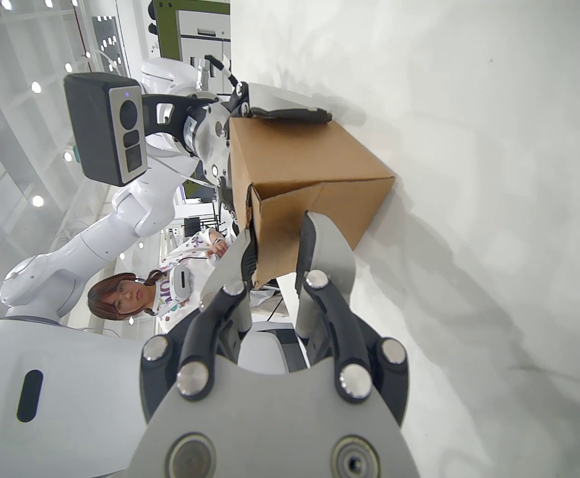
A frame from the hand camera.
(1) What's the camera depth reading for the carton at column 307, row 154, in m?
Solution: Close to 0.123 m.
(2) From the camera, how far is pixel column 125, row 43, in m?
Solution: I'd estimate 4.899 m.
(3) Depth reading at pixel column 486, row 408, in m?
Solution: 0.084 m.
(4) What's the depth of pixel column 470, row 40 in this frame, in m?
Solution: That's 0.073 m.
